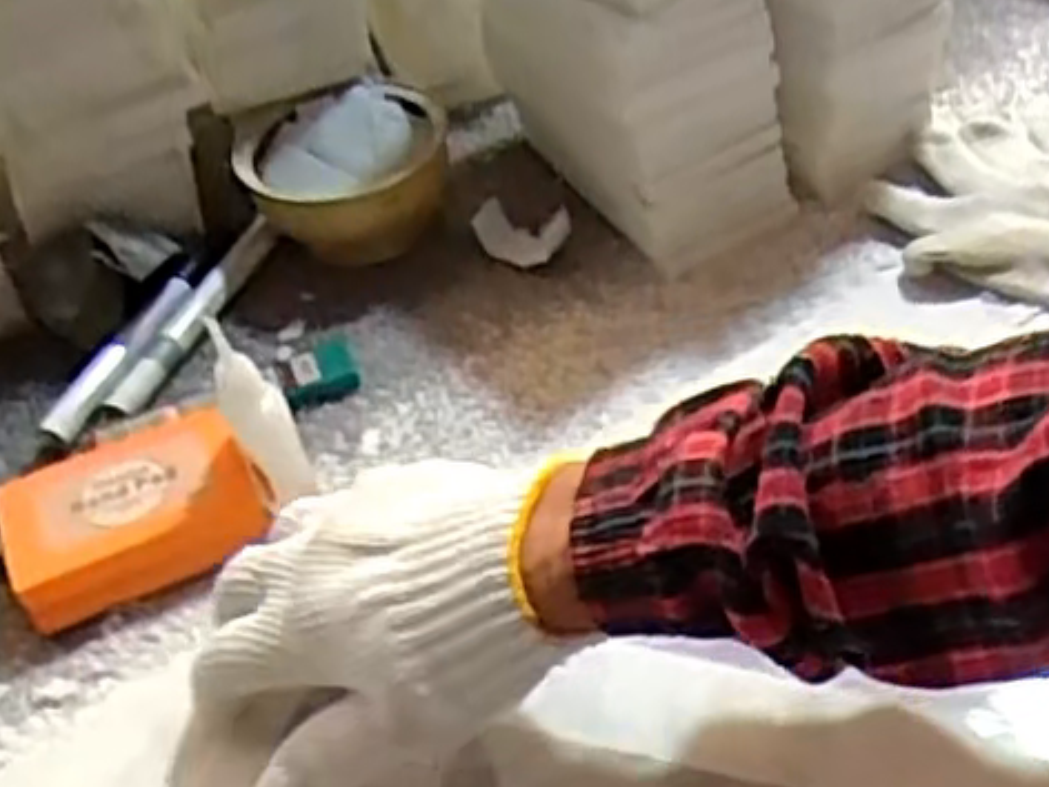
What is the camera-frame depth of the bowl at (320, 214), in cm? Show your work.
Edge pixels: (231, 169), (448, 169)
Physical size across the view ~ 10.7 cm
Size in pixels = 448 - 231 = 217 px
Focal length ~ 1430 px
Depth = focal length * physical size / size in pixels = 1430 * 10.7 / 217 = 70.5 cm
